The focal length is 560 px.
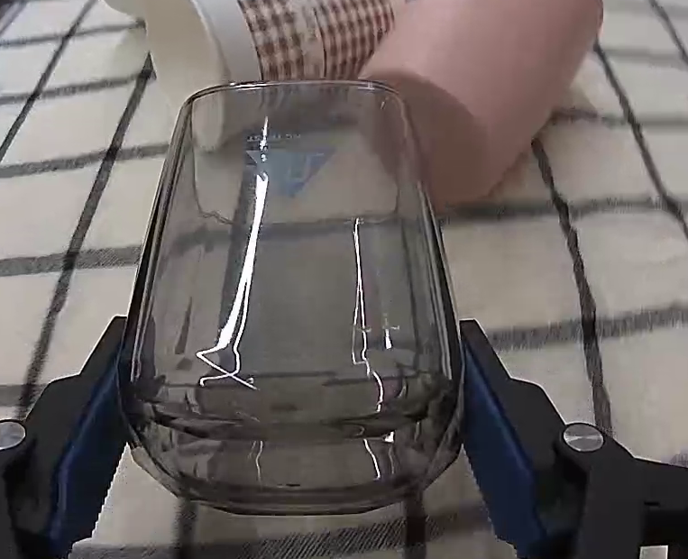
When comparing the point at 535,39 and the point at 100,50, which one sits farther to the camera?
the point at 100,50

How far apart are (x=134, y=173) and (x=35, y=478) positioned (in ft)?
0.529

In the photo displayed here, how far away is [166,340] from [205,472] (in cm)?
2.6

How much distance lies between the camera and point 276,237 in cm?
10.8

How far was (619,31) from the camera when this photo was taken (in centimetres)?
26.6

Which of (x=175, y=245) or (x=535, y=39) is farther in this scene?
(x=535, y=39)

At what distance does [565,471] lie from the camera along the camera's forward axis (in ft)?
0.251

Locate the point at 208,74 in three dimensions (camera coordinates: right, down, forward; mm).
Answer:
(-45, -67, 171)

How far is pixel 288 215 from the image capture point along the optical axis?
0.111m

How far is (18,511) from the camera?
0.063m

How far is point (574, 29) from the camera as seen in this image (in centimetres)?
18.4

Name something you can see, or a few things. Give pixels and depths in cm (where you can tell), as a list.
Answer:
- pink cup [490, 45]: 16.3 cm
- checked paper cup [292, 18]: 17.6 cm
- clear smoky glass cup [292, 297]

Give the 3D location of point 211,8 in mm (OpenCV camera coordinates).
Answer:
(-42, -87, 160)

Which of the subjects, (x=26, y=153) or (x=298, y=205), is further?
(x=26, y=153)

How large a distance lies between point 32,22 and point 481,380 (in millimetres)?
333

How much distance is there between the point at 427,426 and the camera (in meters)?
0.099

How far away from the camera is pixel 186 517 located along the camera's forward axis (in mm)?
139

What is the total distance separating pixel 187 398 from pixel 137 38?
23.9 centimetres
